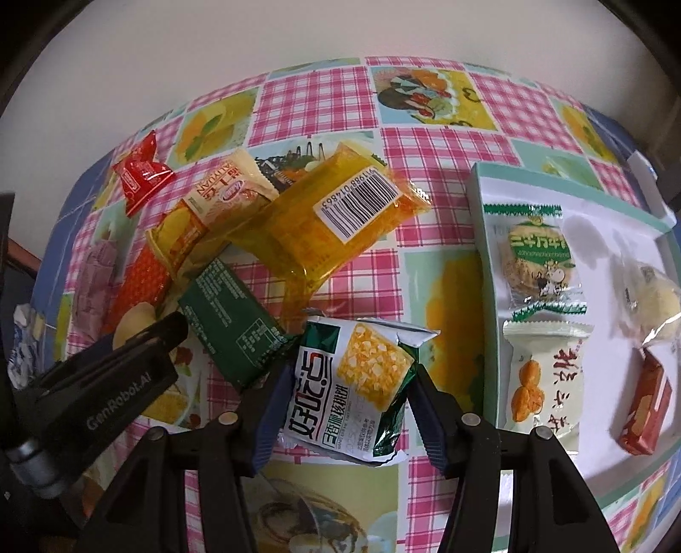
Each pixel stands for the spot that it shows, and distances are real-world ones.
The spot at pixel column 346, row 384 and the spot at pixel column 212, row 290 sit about 0.092 meters from each other.
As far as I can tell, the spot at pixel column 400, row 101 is 0.200 meters from the camera.
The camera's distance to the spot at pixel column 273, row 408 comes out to 0.085 meters.
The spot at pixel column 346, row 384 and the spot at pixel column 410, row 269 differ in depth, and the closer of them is the spot at pixel column 346, row 384.
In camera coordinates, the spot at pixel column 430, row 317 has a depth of 0.144 meters.
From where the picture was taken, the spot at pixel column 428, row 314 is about 0.144 meters away.
